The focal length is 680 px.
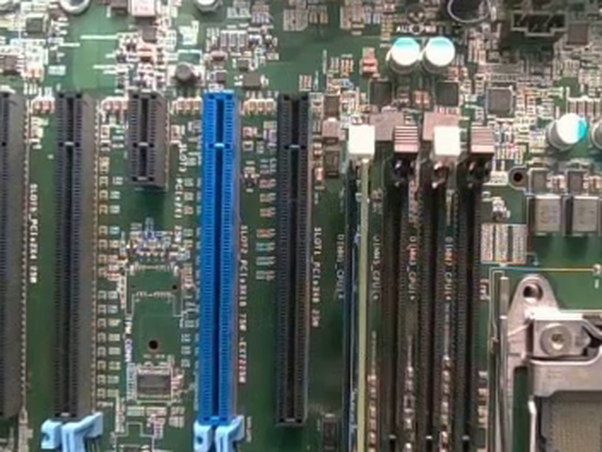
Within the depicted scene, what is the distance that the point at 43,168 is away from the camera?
7.74 inches

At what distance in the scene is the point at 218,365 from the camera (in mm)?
187

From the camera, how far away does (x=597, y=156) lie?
188 millimetres

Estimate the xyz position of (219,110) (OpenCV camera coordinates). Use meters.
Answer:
(-0.022, -0.031, 0.186)

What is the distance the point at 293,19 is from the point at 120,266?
0.282 ft

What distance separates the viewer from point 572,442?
18.2cm

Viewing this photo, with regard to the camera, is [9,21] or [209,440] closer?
[209,440]

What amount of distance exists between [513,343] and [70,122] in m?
0.138

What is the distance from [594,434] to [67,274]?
0.505ft

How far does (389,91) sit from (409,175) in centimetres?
2.6

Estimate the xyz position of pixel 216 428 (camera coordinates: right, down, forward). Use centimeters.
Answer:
(-2.3, 5.5, 18.0)

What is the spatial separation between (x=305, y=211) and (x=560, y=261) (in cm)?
7.3

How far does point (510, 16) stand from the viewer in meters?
0.181

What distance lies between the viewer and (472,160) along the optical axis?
0.576 ft

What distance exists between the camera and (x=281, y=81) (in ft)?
0.638

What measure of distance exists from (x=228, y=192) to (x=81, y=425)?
0.246 ft

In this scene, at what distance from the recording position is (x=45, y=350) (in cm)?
19.5

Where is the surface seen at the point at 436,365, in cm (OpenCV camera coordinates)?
(3.8, 3.9, 18.6)

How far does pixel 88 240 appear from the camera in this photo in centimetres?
19.2
